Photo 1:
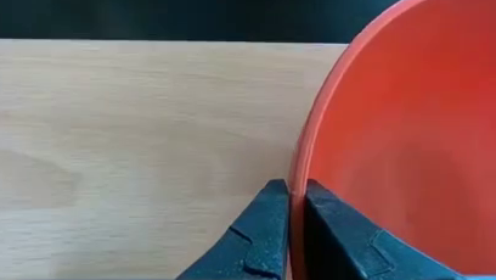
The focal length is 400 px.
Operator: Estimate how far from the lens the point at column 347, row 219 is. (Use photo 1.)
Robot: 0.079 m.
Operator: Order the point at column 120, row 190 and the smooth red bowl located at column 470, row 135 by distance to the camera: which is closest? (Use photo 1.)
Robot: The smooth red bowl located at column 470, row 135.
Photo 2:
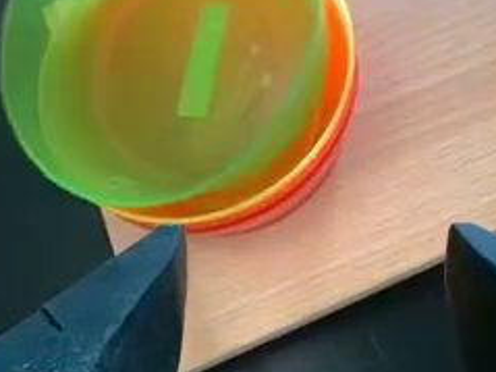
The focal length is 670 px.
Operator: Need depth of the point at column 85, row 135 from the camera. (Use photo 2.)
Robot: 0.253 m.
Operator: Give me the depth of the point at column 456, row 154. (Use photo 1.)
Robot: 0.145 m.
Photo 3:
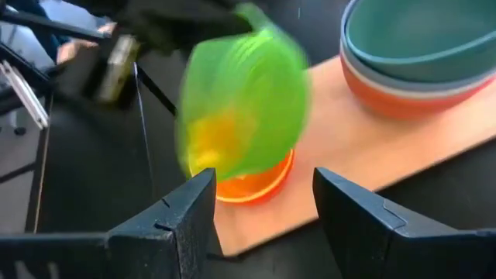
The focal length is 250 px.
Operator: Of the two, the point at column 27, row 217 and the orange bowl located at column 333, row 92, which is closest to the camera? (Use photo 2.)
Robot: The orange bowl located at column 333, row 92.
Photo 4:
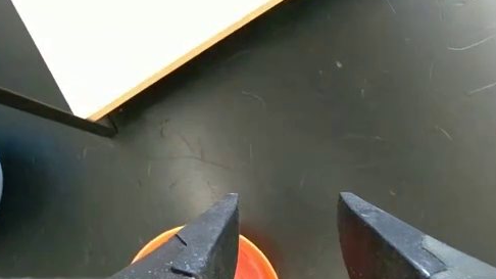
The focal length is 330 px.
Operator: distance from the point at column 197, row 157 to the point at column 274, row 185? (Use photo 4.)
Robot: 0.072 m.
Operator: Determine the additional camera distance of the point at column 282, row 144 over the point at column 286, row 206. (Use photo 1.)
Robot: 0.096 m.
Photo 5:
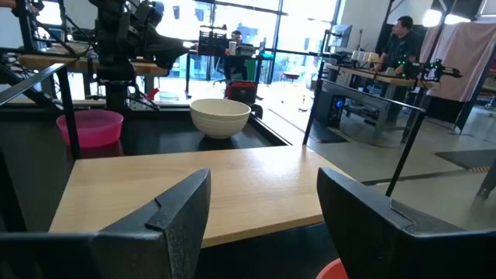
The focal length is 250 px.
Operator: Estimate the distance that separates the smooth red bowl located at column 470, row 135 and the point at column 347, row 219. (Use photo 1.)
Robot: 0.092 m.
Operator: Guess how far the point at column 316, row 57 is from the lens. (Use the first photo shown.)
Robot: 0.197 m.
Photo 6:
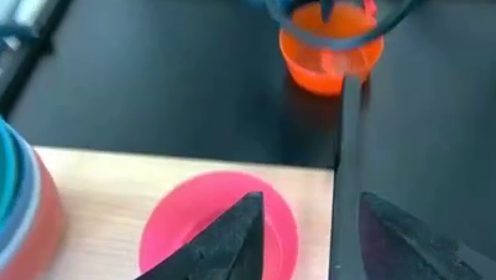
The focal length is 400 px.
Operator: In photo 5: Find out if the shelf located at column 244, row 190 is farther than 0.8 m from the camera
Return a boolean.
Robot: False
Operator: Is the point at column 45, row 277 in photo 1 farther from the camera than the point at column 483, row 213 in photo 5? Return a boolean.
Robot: False
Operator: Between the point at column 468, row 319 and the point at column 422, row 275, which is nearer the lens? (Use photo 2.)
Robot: The point at column 468, row 319.
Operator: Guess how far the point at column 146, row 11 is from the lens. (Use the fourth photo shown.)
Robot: 0.281 m.
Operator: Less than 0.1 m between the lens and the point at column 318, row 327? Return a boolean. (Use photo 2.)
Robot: False
